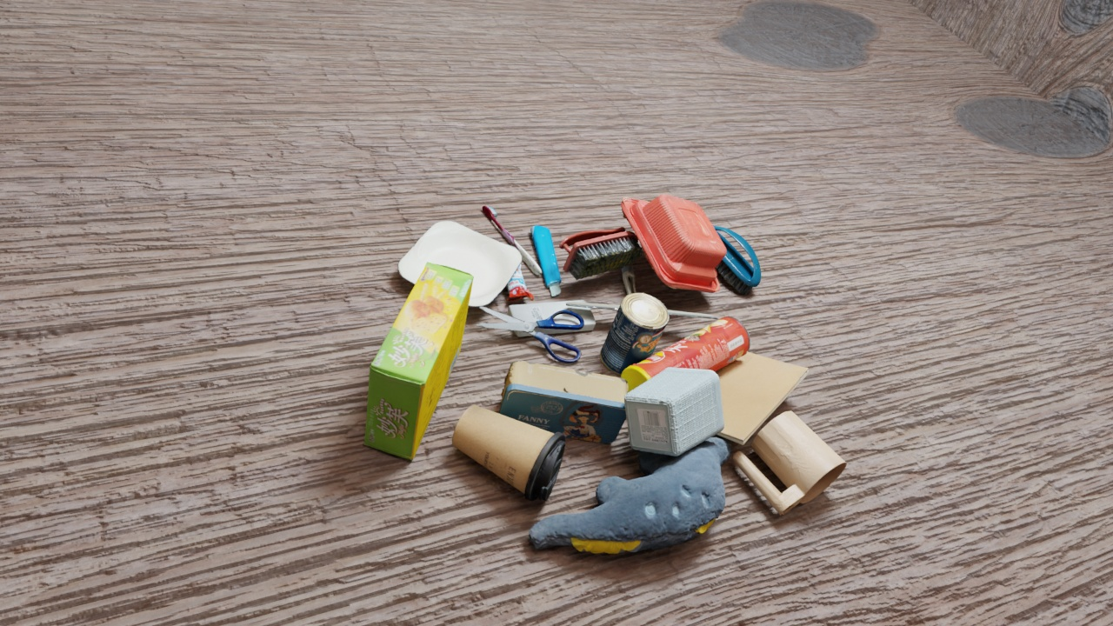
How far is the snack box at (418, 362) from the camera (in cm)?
103.1
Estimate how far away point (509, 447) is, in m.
0.965
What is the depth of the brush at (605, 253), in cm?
131.4
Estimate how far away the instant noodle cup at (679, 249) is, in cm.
133.3
